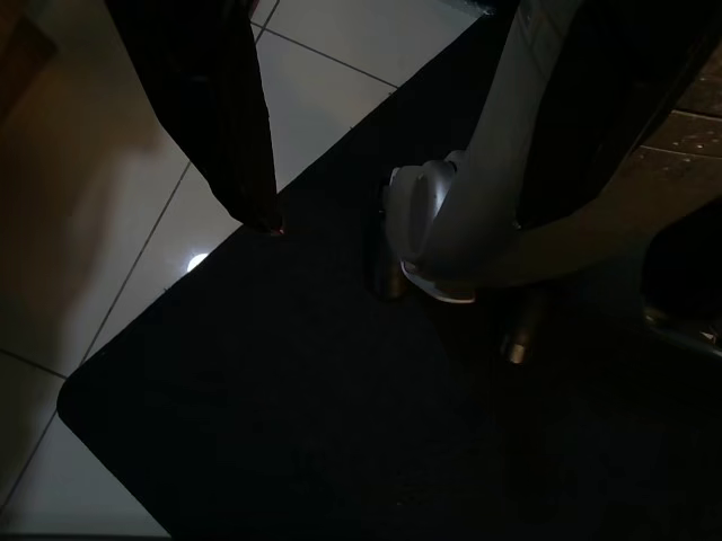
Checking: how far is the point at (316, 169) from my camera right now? 62.3cm.
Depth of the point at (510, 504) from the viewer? 59.3cm.
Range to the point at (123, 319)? 61.6cm.
